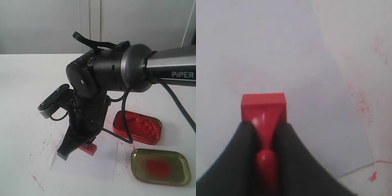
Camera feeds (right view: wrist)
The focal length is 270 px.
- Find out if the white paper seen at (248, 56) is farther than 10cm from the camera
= yes
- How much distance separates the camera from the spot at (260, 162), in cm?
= 10.3
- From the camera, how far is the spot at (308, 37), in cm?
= 16.3
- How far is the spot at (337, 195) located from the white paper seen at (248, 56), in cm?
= 10.7
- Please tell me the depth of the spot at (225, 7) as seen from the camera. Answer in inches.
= 5.9
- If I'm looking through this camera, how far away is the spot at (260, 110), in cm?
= 11.8
